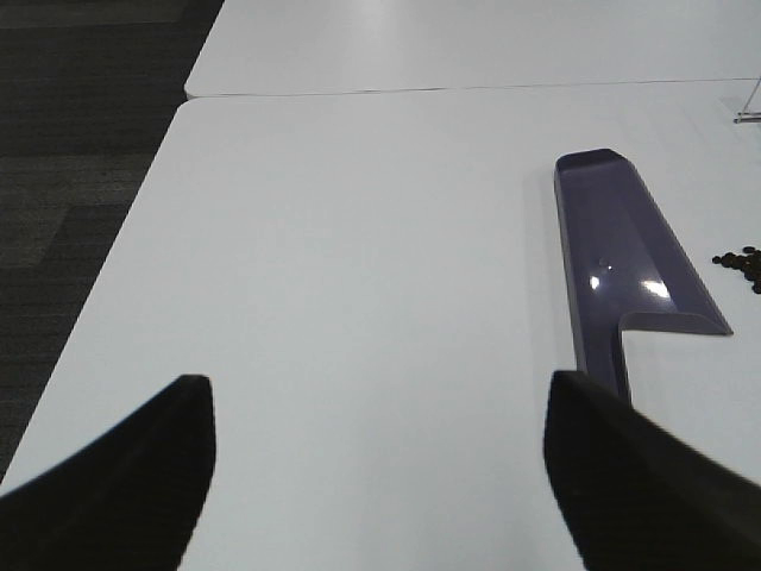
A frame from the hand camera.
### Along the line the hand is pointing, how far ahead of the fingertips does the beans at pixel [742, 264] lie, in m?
The beans at pixel [742, 264] is 0.327 m ahead.

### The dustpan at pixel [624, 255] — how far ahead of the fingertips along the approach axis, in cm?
The dustpan at pixel [624, 255] is 33.3 cm ahead.

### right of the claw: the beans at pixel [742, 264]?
Yes

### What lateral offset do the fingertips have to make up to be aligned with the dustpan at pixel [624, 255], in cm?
Estimate: 20.0 cm right.

